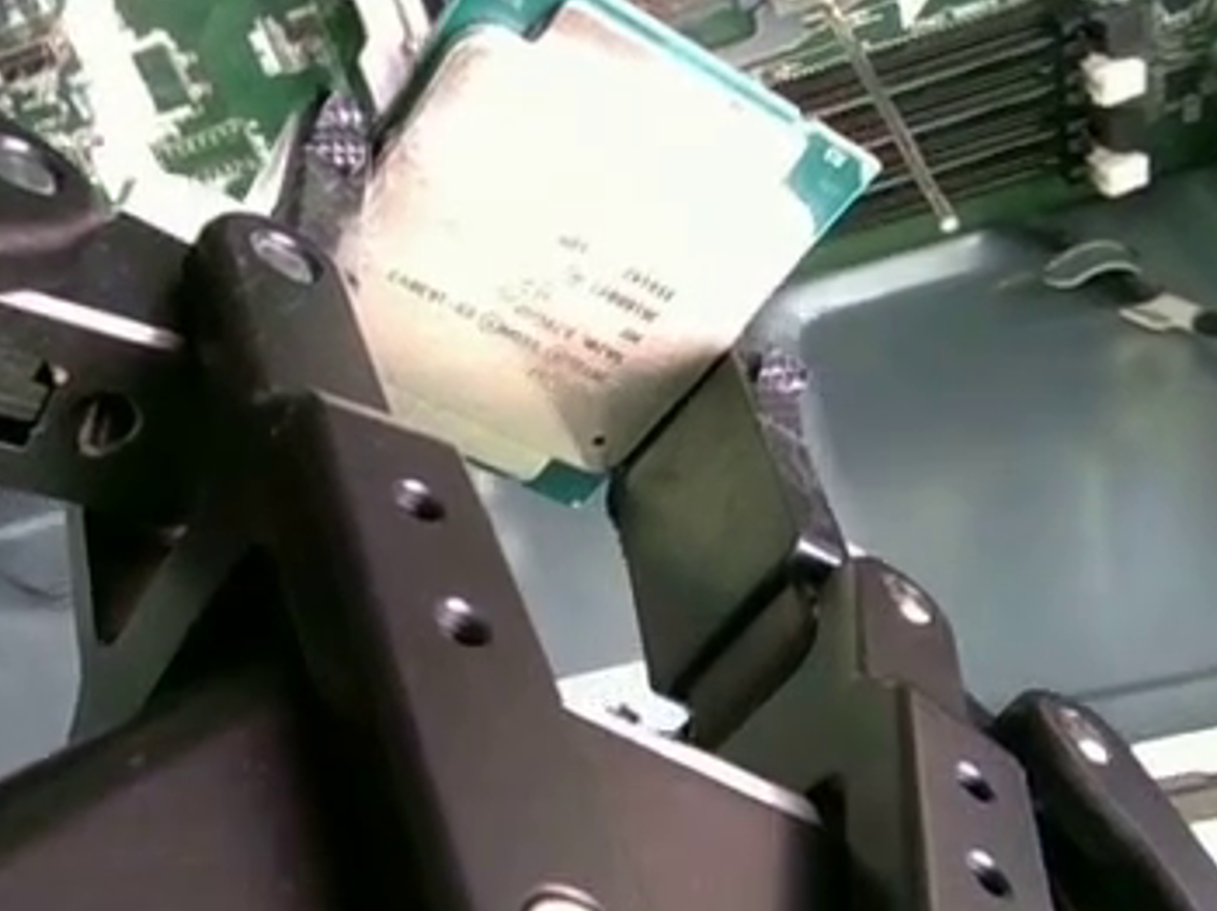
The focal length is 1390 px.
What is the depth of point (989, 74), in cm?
27.1
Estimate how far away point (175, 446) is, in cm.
11.5
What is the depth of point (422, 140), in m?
0.136
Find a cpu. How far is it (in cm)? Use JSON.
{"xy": [596, 213], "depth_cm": 14.2}
